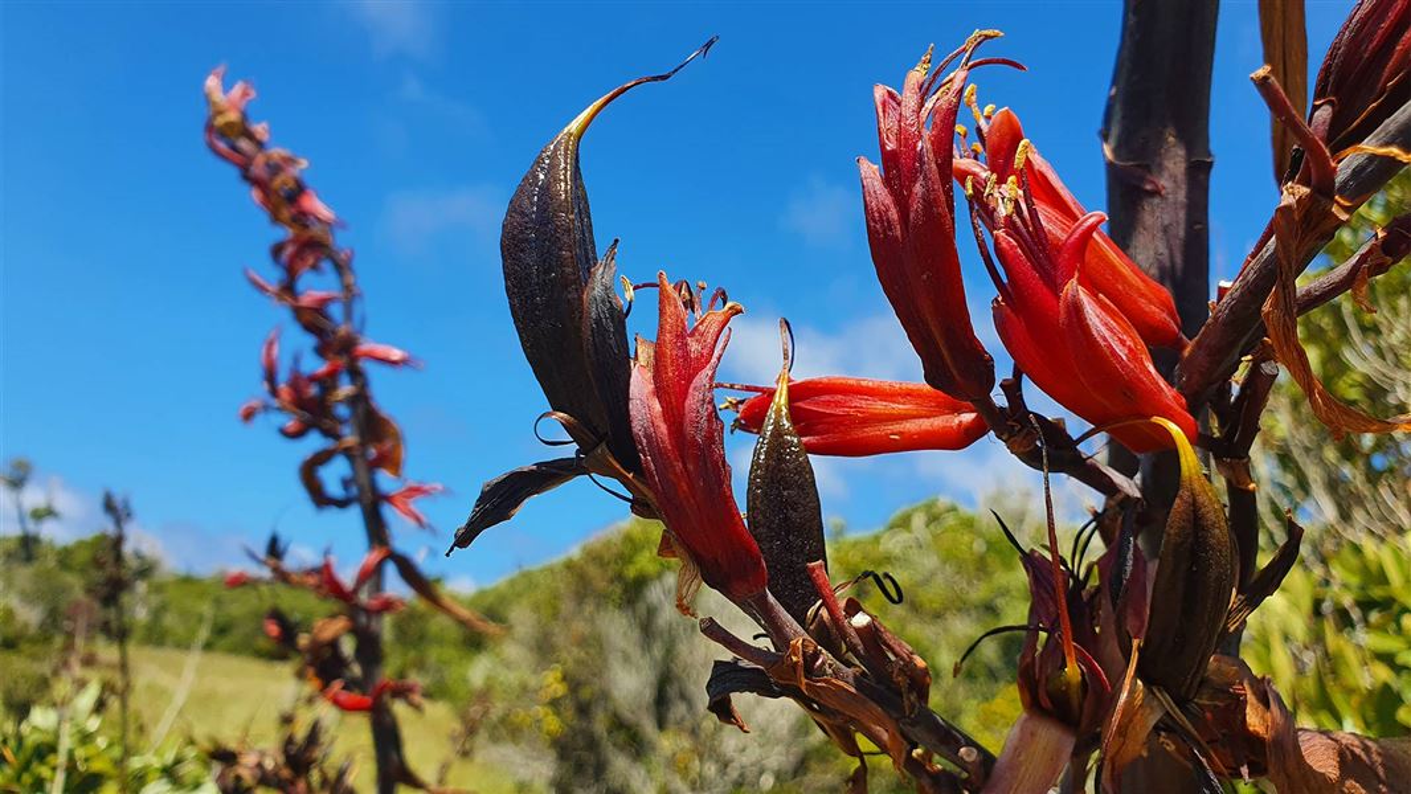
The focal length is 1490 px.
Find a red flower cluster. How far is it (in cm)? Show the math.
Position in the image: (307, 310)
Opposite edges: (219, 69), (413, 522)
Apparent size = sqrt((413 - 219)^2 + (522 - 69)^2) = 493 px
Physical size: about 28.7 cm
Distance from the camera = focal length * physical size / apparent size = 1490 * 28.7 / 493 = 86.7 cm
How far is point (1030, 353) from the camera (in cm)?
21.7
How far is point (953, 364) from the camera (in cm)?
21.8
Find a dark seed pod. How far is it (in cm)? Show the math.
Position in the image: (559, 269)
Opposite edges: (556, 409), (571, 122)
Apparent size = sqrt((571 - 556)^2 + (409 - 122)^2) = 287 px
Physical size: about 4.0 cm
Distance from the camera = focal length * physical size / apparent size = 1490 * 4.0 / 287 = 20.8 cm
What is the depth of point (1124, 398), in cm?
21.0
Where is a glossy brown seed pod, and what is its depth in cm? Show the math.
Position in the image: (786, 503)
Opposite edges: (781, 320), (800, 622)
Apparent size = sqrt((800 - 781)^2 + (622 - 320)^2) = 303 px
Physical size: about 4.3 cm
Distance from the camera = focal length * physical size / apparent size = 1490 * 4.3 / 303 = 21.1 cm
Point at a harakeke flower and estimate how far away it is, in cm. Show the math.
Position in the image: (923, 226)
Opposite edges: (910, 73), (945, 392)
Apparent size = sqrt((945 - 910)^2 + (392 - 73)^2) = 321 px
Physical size: about 4.6 cm
Distance from the camera = focal length * physical size / apparent size = 1490 * 4.6 / 321 = 21.4 cm
